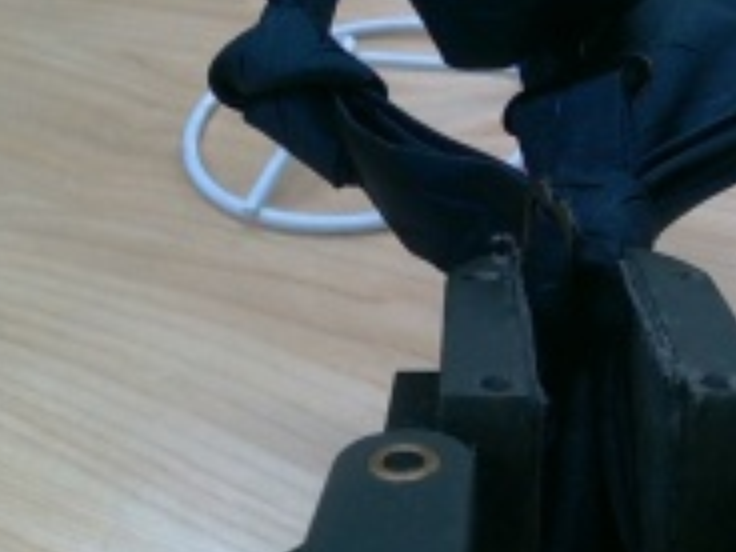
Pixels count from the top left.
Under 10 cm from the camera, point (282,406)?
No
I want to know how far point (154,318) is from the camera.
26.8 cm
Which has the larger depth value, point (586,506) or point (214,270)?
Point (214,270)
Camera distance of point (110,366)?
25.6 cm
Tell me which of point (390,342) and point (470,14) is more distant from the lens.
Point (390,342)
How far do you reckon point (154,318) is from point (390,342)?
7.3 cm
